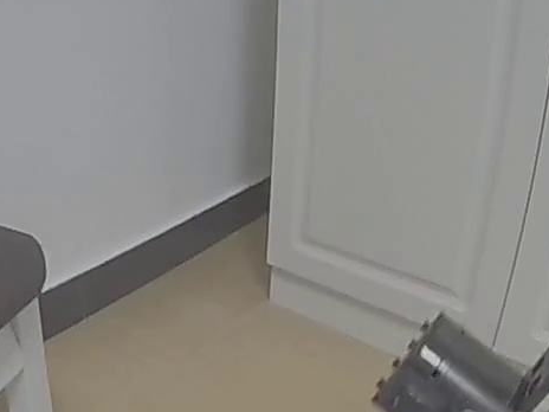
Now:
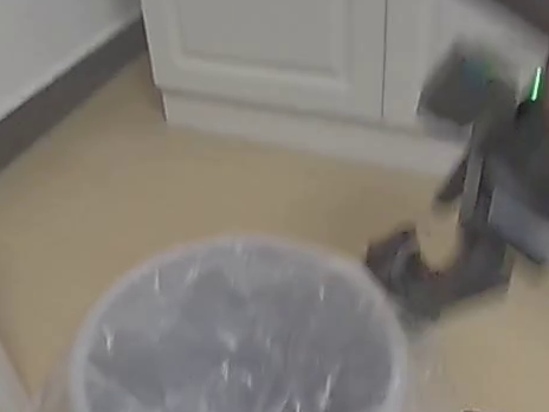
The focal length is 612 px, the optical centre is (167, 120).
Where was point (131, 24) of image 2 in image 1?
[255, 188]
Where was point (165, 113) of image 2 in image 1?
[270, 290]
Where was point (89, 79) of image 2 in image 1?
[203, 236]
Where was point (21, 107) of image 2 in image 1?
[129, 252]
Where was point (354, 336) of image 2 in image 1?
out of view
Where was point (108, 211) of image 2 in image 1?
[194, 382]
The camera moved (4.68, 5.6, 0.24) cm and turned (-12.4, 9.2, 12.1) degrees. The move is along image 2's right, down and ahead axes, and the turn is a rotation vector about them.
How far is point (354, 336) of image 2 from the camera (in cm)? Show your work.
Match in image 1: out of view, so can't triangulate
Depth by eye: about 43.4 cm
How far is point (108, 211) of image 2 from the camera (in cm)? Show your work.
Match in image 1: (194, 382)
Lens distortion: too large to triangulate
Depth by eye: about 94.0 cm
